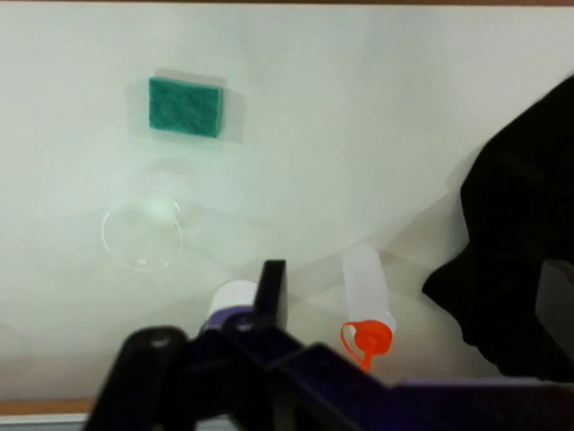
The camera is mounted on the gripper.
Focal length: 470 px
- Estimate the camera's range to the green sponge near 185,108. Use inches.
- Estimated at 22.0 inches.
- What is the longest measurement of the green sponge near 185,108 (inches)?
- Around 3.4 inches long.
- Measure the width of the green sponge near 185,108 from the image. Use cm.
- Around 6.1 centimeters across.
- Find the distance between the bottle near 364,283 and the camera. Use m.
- Roughly 0.567 meters.
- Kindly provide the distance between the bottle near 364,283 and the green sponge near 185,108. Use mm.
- It's about 300 millimeters.
